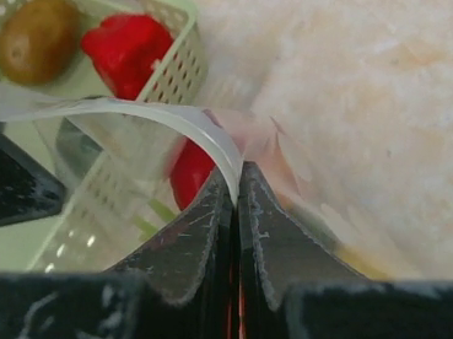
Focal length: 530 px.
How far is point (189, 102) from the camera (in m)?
0.47
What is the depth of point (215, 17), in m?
0.51
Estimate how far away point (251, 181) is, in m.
0.12
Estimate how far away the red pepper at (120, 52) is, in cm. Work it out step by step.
Actual span ≈ 6.3 cm
Endpoints: (101, 78), (148, 16)
Apparent span = sqrt((148 - 101)^2 + (78 - 16)^2) = 78 px
Depth = focal length * actual span / apparent span = 530 * 6.3 / 78 = 42.8 cm
